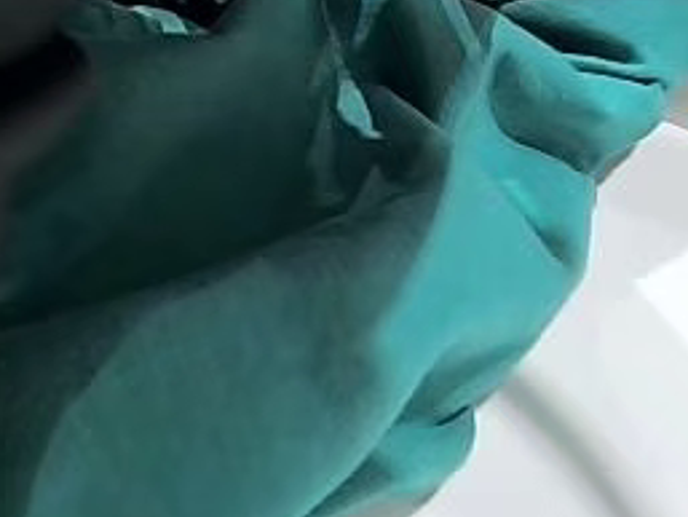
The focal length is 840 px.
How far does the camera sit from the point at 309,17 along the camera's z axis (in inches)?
4.60

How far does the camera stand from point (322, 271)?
95 millimetres

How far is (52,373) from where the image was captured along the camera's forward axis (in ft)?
0.282

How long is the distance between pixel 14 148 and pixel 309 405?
0.045 metres

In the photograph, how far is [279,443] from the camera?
9.0 cm

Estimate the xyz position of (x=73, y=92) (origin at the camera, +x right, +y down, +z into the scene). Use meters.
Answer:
(-0.021, -0.013, 0.063)

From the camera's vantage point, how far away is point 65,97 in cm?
6.2

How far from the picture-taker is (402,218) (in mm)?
113

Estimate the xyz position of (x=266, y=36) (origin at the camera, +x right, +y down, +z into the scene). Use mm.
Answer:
(-11, -30, 115)

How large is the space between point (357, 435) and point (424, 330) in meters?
0.016

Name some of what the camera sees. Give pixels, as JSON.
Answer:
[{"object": "teal cloth", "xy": [255, 312]}]

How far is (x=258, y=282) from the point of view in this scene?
0.093 meters

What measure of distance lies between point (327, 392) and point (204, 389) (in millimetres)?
13

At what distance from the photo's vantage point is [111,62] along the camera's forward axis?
0.331 ft
